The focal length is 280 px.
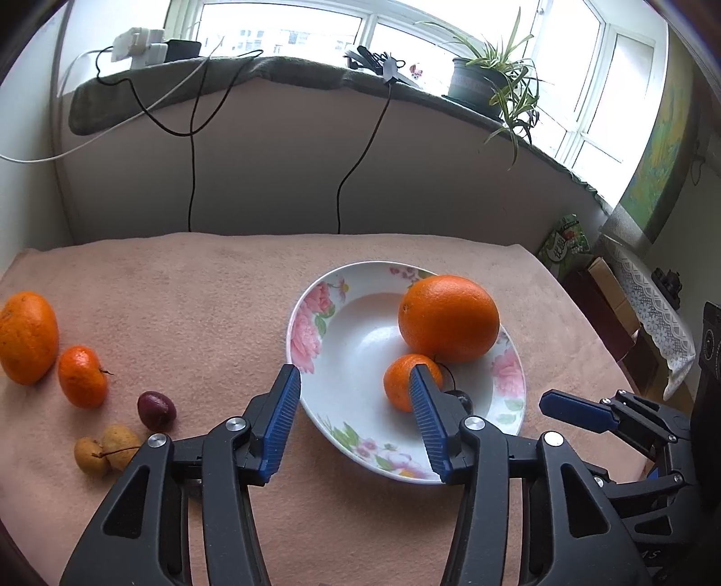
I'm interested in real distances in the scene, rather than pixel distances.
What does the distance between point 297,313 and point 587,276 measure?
0.849 meters

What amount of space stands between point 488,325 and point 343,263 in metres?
0.154

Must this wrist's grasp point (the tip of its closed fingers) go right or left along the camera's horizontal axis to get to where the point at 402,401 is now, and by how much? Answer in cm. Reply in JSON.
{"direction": "right", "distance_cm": 2.9}

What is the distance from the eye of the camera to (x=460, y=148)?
0.420 metres

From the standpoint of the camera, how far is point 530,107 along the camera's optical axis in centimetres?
27.9

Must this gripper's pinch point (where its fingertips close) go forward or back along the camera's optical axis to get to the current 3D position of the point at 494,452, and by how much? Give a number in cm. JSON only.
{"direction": "back", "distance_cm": 6.9}

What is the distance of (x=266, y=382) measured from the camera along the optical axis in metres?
0.169

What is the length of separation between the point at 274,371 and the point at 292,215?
12.01 inches

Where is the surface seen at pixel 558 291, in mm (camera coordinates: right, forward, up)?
(331, 363, 13)

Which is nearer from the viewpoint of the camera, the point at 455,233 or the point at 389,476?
the point at 389,476

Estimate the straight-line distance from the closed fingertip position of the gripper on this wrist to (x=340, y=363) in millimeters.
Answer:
52

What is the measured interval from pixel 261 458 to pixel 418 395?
6.3cm

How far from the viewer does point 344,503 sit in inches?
4.82

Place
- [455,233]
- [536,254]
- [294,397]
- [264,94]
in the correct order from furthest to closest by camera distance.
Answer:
[536,254] → [455,233] → [264,94] → [294,397]

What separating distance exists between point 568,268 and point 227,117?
90.9 centimetres

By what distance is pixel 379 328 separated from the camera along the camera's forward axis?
8.51 inches

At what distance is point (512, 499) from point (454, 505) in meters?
0.049

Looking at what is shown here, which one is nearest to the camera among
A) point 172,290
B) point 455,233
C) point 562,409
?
point 562,409

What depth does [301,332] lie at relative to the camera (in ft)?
0.553

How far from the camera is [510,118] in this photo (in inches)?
12.20

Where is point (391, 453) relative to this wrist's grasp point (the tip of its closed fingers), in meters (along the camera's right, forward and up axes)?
(0.020, 0.001, -0.048)

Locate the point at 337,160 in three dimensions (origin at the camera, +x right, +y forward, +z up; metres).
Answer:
(-0.026, 0.375, 0.206)

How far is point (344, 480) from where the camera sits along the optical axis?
0.437 ft

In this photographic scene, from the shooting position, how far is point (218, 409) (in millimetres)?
145

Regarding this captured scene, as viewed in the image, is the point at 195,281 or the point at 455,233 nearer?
the point at 195,281

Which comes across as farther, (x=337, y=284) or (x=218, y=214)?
(x=218, y=214)

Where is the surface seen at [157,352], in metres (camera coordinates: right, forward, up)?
(-0.139, 0.156, -0.037)
